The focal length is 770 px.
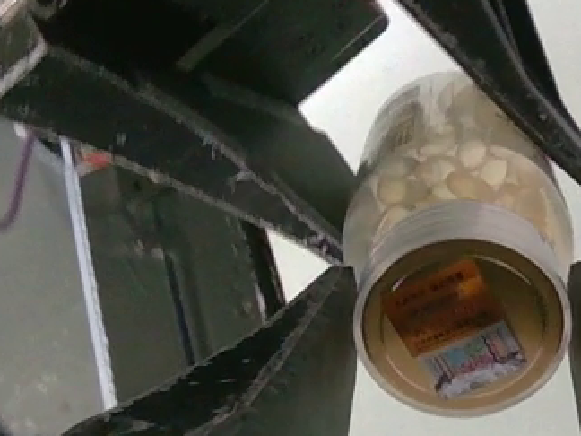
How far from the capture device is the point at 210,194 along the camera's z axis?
191 mm

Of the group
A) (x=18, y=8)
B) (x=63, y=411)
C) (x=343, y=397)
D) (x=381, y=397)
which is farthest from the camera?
(x=63, y=411)

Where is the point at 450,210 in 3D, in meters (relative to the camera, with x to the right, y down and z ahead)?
(0.029, -0.001, 0.138)

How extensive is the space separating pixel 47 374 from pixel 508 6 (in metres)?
0.479

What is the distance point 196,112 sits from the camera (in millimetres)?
181

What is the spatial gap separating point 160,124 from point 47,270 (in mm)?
463

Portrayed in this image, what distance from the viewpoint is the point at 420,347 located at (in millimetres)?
140

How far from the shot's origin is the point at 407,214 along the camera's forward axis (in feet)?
0.491

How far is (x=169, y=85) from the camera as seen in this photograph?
0.590ft

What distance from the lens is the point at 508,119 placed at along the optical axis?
6.92 inches

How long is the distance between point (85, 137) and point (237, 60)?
0.154 ft

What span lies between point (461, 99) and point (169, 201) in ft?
1.324

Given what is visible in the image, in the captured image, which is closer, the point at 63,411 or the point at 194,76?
the point at 194,76

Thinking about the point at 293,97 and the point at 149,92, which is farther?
the point at 293,97

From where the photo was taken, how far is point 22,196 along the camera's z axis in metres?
0.648

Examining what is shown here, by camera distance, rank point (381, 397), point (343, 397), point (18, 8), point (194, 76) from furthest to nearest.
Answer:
1. point (381, 397)
2. point (194, 76)
3. point (18, 8)
4. point (343, 397)

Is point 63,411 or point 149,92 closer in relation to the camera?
point 149,92

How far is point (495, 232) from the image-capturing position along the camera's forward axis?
0.132 meters

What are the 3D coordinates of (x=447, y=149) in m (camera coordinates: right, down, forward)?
(0.034, -0.015, 0.162)

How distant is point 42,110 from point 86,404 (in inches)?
16.97

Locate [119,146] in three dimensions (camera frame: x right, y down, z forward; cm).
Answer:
(-3.6, -1.6, 17.8)

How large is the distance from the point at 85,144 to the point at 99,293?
0.418 metres

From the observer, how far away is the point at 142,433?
0.074 meters
